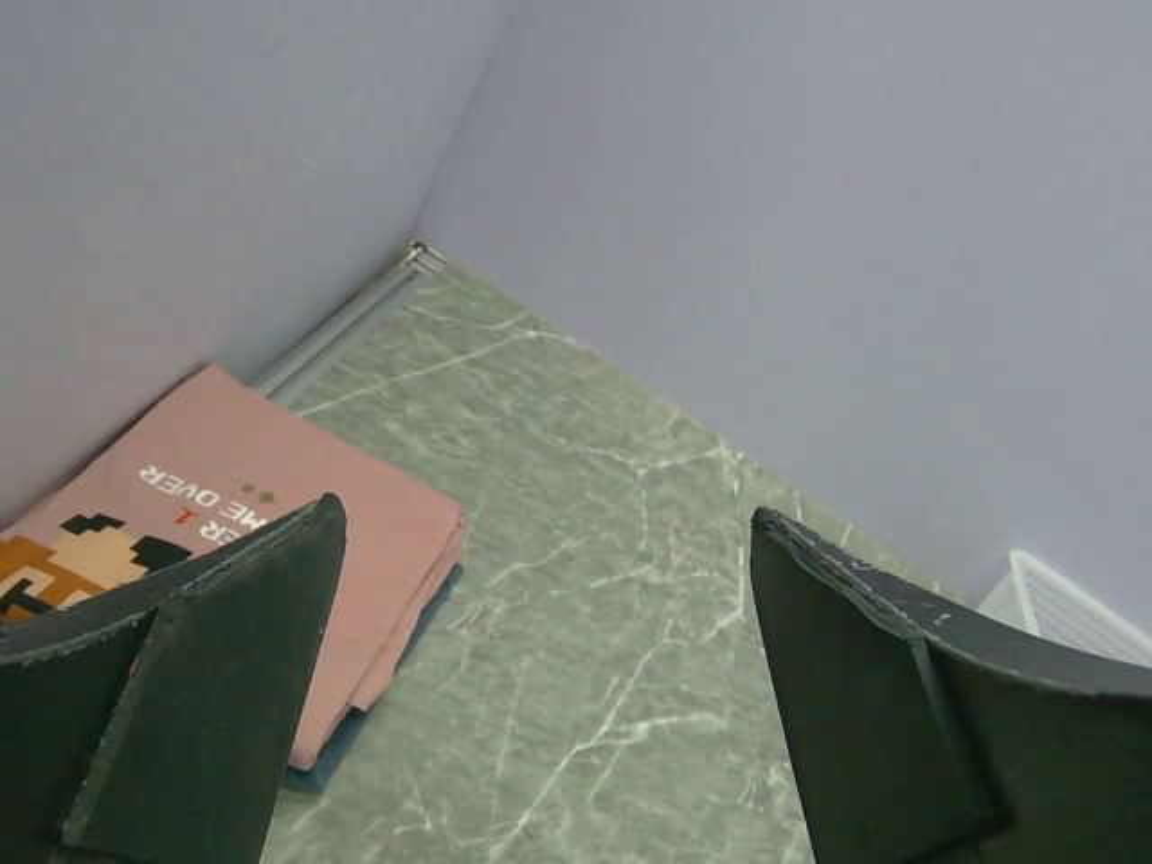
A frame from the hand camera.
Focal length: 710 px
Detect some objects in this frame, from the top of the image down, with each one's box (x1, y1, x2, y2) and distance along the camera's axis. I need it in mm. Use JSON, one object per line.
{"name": "folded pink shirt", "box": [0, 367, 463, 770], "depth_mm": 485}
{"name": "white plastic basket", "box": [977, 549, 1152, 668], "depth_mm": 914}
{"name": "folded dark blue cloth", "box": [283, 563, 463, 794], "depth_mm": 442}

